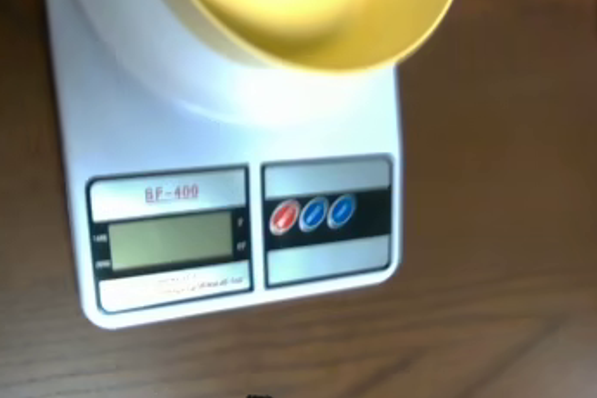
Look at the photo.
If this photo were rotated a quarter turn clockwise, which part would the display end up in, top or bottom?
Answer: Top
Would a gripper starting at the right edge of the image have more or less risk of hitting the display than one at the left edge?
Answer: Less
